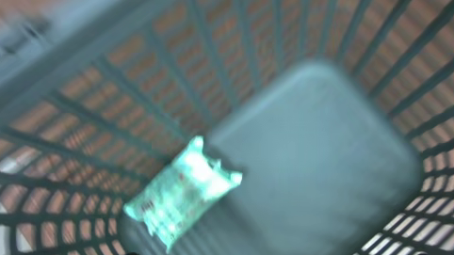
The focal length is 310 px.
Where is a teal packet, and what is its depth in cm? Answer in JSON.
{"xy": [193, 182], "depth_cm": 36.2}
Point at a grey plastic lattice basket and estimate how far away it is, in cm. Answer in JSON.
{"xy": [380, 100], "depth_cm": 38.3}
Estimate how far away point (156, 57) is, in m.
0.22
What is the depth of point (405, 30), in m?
0.28
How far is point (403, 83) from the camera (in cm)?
32.8
